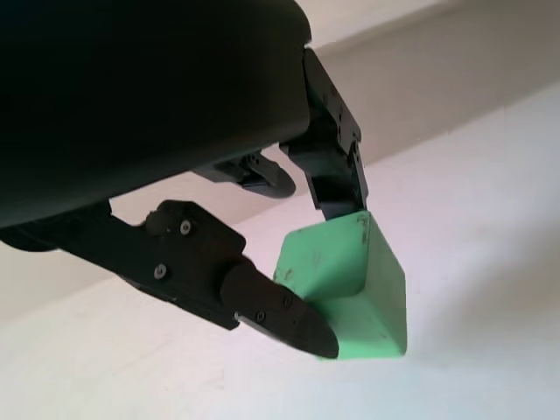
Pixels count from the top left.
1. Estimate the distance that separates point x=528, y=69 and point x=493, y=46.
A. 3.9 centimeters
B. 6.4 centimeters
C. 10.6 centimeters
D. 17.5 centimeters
B. 6.4 centimeters
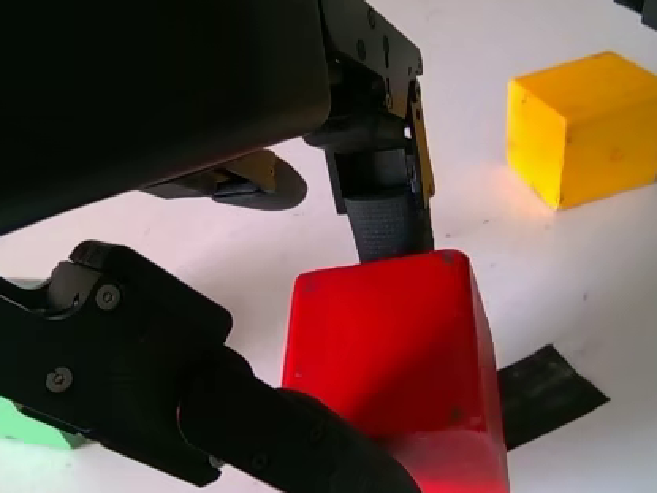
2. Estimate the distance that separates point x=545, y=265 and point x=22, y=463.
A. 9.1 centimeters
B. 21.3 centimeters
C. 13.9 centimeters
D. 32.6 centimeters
B. 21.3 centimeters
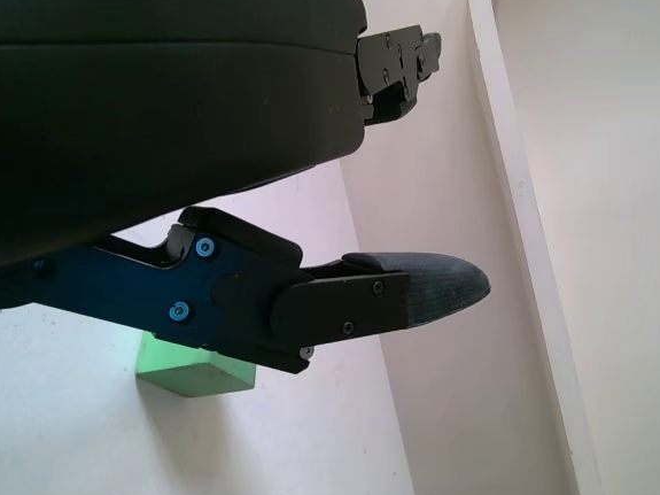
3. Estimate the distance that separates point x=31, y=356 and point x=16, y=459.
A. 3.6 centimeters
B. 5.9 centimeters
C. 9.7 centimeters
A. 3.6 centimeters
